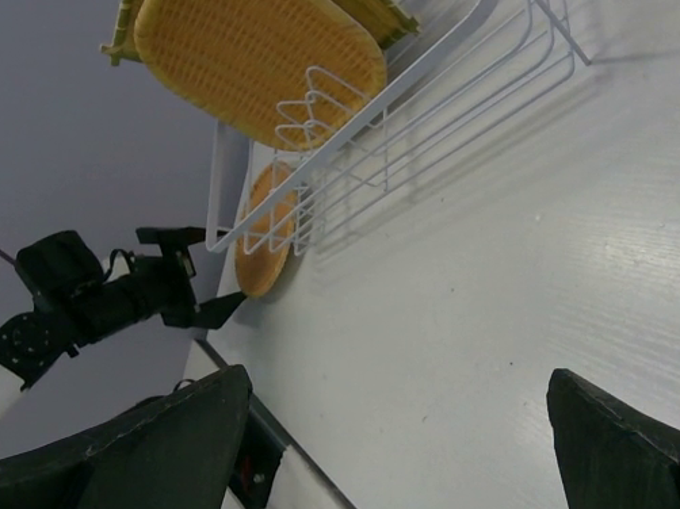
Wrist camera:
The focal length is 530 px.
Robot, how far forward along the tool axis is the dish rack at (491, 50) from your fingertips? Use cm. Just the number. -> 34.3
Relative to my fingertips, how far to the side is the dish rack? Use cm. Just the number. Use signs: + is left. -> -6.2
